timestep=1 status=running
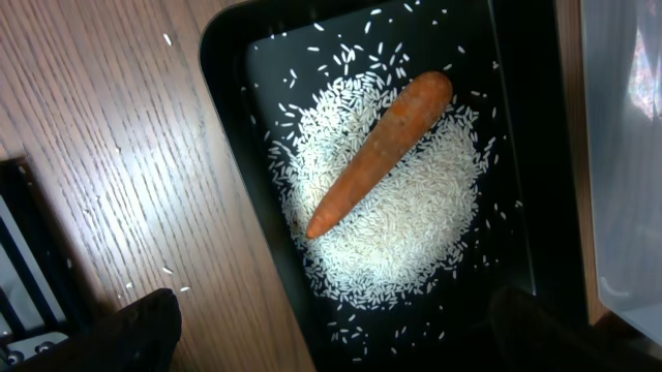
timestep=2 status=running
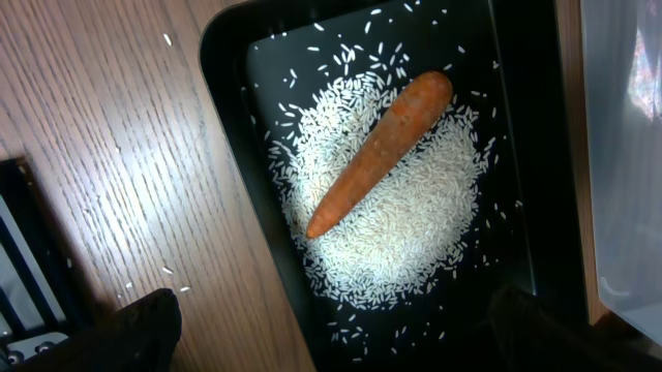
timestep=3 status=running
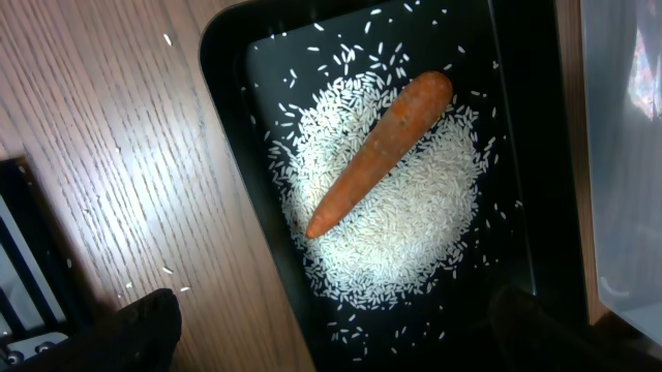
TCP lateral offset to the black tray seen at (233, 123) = 5.7 centimeters to the left
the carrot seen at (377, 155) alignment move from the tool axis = 2.7 centimeters to the right / 0.0 centimeters up
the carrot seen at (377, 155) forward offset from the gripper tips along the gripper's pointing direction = 11.9 centimeters
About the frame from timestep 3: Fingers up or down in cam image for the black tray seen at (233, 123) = up
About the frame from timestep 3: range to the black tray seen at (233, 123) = 19.4 centimeters
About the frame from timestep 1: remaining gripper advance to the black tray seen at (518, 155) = 15.0 centimeters
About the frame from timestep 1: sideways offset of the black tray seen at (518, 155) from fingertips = 13.0 centimeters to the right
